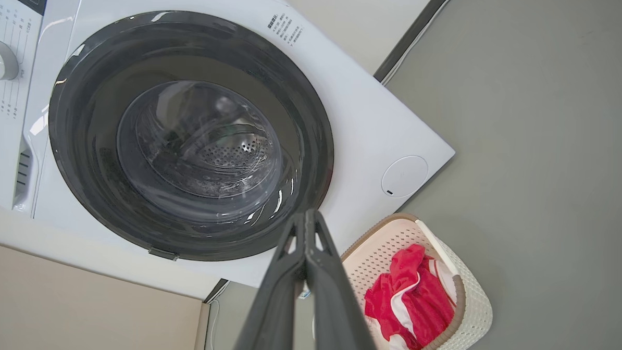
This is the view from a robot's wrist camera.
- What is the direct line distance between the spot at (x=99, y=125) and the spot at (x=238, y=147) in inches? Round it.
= 10
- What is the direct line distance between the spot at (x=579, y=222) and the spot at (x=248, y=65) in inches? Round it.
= 22
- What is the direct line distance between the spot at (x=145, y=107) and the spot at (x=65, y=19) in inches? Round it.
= 6
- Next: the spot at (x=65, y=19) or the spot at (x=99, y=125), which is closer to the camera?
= spot at (x=65, y=19)
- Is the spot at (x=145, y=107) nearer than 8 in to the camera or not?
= no
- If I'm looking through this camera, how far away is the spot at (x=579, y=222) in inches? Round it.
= 15
